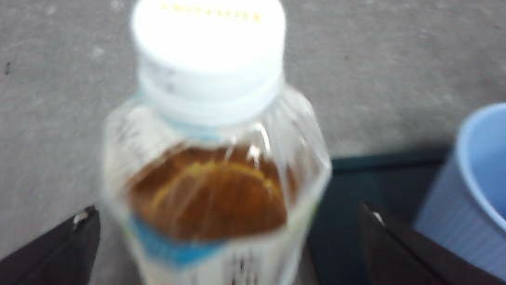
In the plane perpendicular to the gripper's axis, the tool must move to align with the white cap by 1 cm left and 6 cm up.
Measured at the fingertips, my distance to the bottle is 2 cm.
